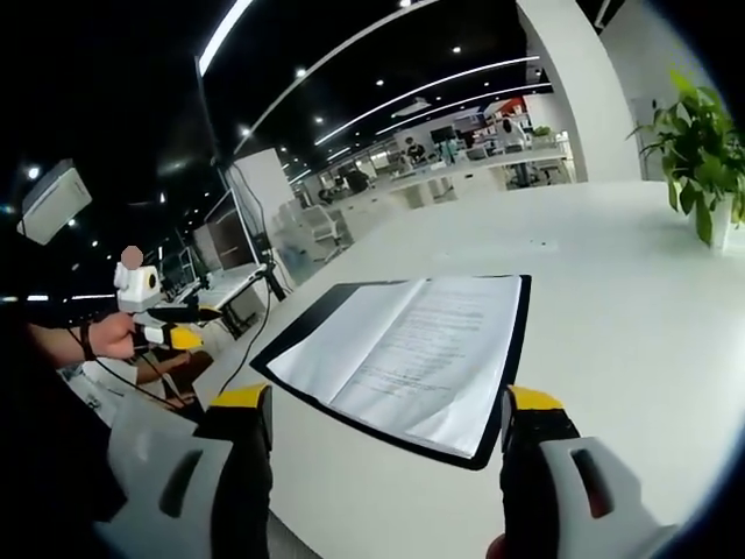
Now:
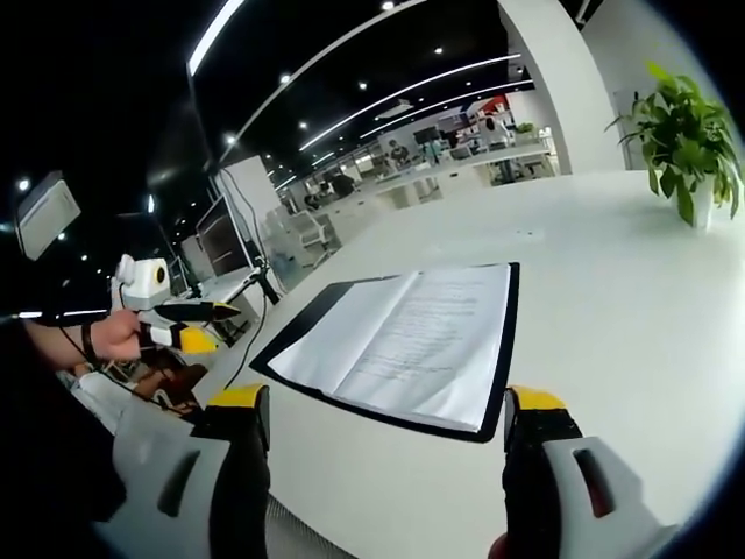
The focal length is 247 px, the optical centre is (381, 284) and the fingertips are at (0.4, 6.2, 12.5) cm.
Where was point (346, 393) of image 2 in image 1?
[342, 404]
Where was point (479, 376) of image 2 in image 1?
[478, 401]
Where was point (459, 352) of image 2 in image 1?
[460, 371]
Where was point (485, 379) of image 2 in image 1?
[485, 404]
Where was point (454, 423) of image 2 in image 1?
[448, 448]
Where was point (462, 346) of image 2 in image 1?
[464, 365]
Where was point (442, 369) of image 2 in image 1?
[442, 389]
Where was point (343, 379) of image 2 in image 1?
[340, 389]
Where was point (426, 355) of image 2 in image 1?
[426, 372]
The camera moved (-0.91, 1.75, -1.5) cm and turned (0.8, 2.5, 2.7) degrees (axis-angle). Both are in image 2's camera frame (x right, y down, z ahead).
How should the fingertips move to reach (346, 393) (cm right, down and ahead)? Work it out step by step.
In image 1: (342, 404)
Lens distortion: too large to triangulate
Estimated depth ≈ 28.5 cm
Right of the camera ≈ -4.4 cm
Down from the camera ≈ 13.5 cm
Offset = (right, down, depth) − fingertips = (-4.4, 13.5, 28.5) − (0.4, 6.2, 12.5) = (-4.8, 7.3, 16.0) cm
Between the fingers? no
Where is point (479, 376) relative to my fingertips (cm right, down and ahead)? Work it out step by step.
In image 1: (478, 401)
Lens distortion: too large to triangulate
Estimated depth ≈ 22.9 cm
Right of the camera ≈ 10.1 cm
Down from the camera ≈ 9.5 cm
Offset = (right, down, depth) − fingertips = (10.1, 9.5, 22.9) − (0.4, 6.2, 12.5) = (9.7, 3.3, 10.4) cm
Between the fingers? no
